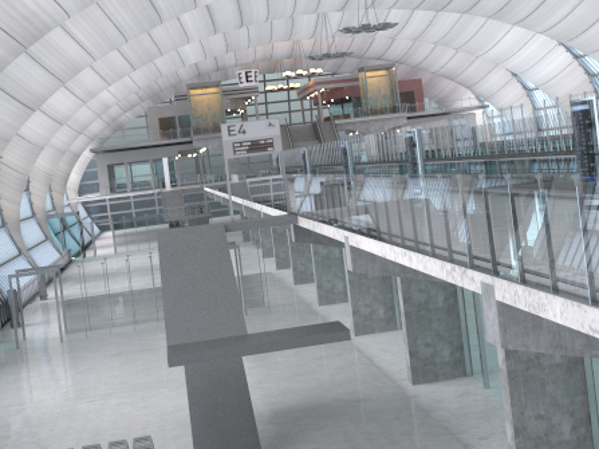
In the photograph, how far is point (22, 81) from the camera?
62.1 meters

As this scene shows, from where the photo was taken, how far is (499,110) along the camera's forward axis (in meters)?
33.2

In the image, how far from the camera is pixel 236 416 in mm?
27815

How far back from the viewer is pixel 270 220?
30.7 metres

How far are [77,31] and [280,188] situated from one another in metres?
30.6

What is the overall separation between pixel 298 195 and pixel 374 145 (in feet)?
79.6

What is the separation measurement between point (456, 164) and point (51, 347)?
2314 cm

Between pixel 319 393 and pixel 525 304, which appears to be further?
pixel 319 393

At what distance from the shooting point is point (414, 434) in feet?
88.0

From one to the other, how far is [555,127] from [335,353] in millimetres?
13462

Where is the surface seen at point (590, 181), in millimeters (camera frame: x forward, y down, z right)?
(9047, -326, 2251)

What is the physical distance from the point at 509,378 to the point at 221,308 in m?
6.90

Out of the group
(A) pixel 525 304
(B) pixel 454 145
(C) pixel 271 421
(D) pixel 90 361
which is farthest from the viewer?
(D) pixel 90 361

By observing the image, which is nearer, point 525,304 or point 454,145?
point 525,304

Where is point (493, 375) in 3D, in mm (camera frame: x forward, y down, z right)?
(30185, 3848, 4940)

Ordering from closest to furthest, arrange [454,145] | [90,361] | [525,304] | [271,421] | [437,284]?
[525,304] → [271,421] → [437,284] → [454,145] → [90,361]

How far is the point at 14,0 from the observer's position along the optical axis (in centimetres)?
4351

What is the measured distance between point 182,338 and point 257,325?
75.6 ft

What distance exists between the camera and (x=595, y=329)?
9420 mm

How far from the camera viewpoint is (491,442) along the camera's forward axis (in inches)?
1006

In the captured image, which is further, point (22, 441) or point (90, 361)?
point (90, 361)

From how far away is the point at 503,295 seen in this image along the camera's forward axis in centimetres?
1206

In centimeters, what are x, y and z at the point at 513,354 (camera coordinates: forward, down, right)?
(2278, 250, 412)
